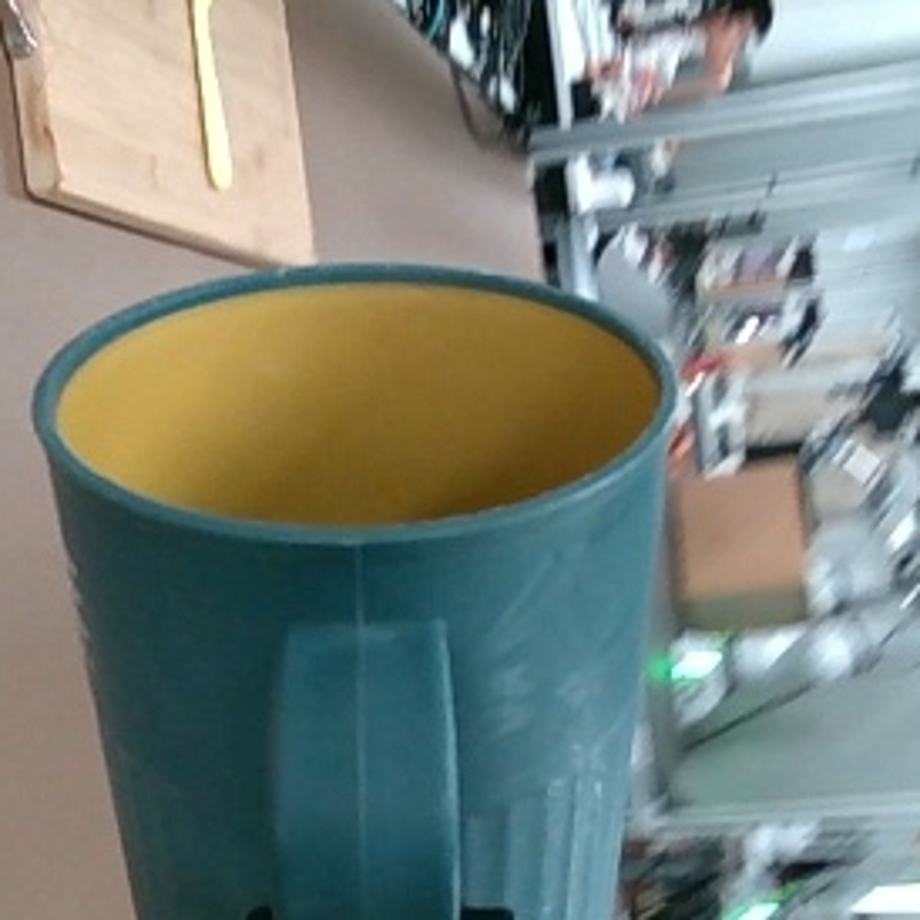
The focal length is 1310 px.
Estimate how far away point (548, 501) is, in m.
0.14
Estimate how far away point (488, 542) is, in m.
0.14
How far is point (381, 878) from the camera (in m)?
0.12
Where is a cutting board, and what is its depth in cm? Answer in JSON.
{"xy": [109, 122], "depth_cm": 63.0}
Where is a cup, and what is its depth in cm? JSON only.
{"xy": [357, 491], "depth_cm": 21.6}
